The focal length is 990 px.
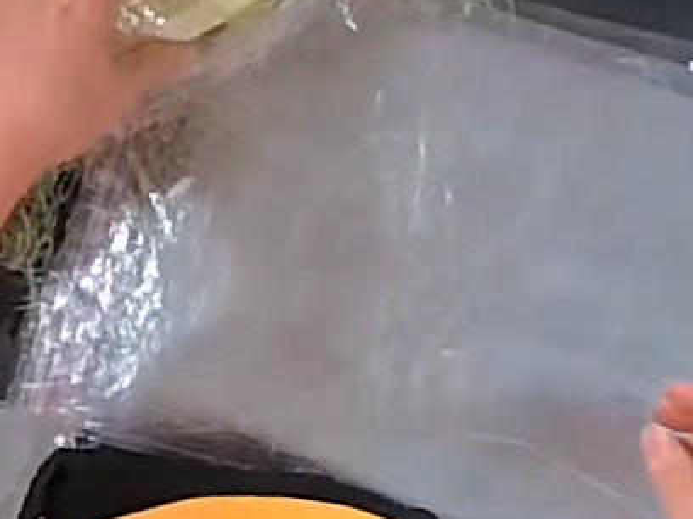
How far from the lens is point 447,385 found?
55.3 centimetres

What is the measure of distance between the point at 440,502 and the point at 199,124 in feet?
0.814

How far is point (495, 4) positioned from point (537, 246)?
142 mm

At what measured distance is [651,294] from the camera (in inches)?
22.25

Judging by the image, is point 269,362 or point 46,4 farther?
point 269,362

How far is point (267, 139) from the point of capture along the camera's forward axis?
0.557 m

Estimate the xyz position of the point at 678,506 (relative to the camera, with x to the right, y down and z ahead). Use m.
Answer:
(0.150, 0.113, 0.454)

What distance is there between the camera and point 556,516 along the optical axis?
0.549 metres

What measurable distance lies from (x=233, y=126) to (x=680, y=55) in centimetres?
25.2

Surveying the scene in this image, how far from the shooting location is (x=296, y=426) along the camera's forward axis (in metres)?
0.540

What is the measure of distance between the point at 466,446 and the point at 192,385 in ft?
0.509

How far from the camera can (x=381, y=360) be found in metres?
0.554

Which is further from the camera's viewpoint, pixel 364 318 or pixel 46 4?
pixel 364 318

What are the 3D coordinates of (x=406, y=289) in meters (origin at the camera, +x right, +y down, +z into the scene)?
(0.033, 0.017, 0.560)

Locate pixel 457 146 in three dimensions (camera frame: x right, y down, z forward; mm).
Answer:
(62, -62, 565)

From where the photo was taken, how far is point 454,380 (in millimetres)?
554

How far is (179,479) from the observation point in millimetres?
537

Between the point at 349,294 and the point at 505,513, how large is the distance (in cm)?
14.8

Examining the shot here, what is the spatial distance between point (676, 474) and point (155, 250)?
11.58 inches

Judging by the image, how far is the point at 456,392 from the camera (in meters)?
0.553

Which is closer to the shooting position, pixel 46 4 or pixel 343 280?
pixel 46 4
